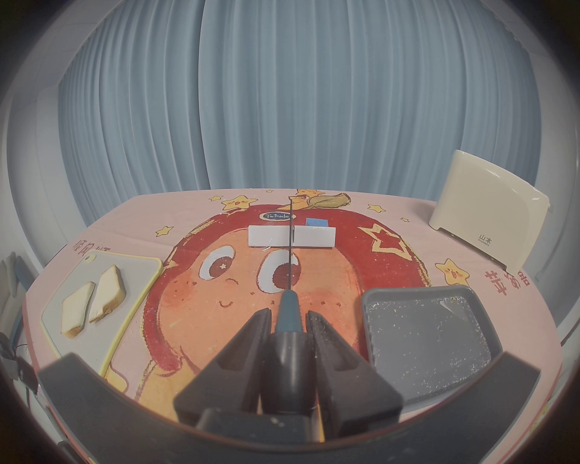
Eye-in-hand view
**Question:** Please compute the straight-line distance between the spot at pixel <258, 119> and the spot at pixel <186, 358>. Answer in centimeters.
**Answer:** 97.7 cm

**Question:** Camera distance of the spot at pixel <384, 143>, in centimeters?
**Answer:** 69.1 cm

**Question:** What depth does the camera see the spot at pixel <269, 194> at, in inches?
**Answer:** 15.0 in

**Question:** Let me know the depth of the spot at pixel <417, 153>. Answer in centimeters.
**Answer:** 69.6 cm

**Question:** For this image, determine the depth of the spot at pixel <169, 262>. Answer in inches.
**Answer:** 7.1 in

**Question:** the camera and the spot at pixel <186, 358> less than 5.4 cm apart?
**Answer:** No

